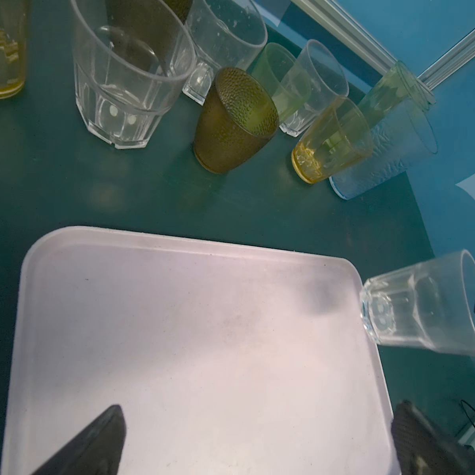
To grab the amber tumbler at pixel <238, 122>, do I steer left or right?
From what I can see, left.

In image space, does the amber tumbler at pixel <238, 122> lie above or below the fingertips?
In the 2D image, the amber tumbler at pixel <238, 122> is above the fingertips.

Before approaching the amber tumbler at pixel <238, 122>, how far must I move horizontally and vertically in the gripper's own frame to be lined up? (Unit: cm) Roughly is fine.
Move the gripper 1 centimetre left and 8 centimetres up.

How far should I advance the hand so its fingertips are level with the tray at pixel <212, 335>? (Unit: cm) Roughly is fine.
That'd be 13 centimetres.

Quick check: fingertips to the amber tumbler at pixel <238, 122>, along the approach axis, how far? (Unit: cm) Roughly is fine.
20 centimetres forward.

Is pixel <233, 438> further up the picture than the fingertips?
No.

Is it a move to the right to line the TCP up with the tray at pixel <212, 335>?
no

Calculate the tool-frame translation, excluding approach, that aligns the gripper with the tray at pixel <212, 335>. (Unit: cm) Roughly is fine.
The alignment correction needed for the tray at pixel <212, 335> in the gripper frame is 4 centimetres left and 8 centimetres down.

